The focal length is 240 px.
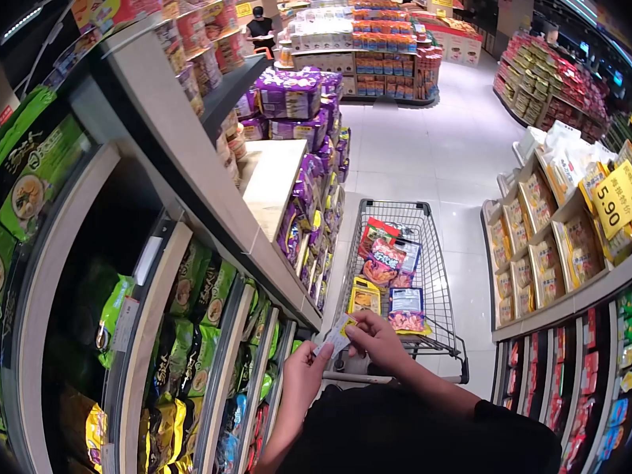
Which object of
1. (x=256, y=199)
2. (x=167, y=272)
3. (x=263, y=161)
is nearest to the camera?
(x=167, y=272)

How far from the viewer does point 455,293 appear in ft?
6.49

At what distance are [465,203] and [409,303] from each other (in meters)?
1.22

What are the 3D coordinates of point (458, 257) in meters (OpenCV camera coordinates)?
(1.216, 0.175, 1.821)

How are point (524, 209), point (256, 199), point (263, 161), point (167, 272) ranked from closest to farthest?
point (167, 272), point (256, 199), point (263, 161), point (524, 209)

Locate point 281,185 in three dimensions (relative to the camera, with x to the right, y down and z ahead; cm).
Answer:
(-10.8, -16.4, 76.2)

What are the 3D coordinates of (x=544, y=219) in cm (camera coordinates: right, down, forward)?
(126.4, -9.9, 89.1)

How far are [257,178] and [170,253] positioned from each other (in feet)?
1.62

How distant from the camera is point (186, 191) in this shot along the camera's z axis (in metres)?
0.37

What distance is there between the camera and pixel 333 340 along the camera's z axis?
445mm

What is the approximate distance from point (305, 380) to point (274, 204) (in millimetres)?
506

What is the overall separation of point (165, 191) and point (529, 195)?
1719 millimetres

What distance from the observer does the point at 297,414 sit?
14.06 inches

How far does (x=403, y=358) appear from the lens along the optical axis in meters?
0.39

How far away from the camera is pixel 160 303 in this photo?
33.1cm

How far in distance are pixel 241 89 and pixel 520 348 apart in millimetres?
1910

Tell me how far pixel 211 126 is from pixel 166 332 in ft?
1.33

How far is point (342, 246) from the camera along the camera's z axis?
181.7 cm

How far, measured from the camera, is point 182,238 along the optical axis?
0.39m

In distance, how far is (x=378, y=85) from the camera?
233.3cm

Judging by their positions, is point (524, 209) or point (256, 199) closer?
point (256, 199)

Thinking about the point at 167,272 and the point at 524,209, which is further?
the point at 524,209
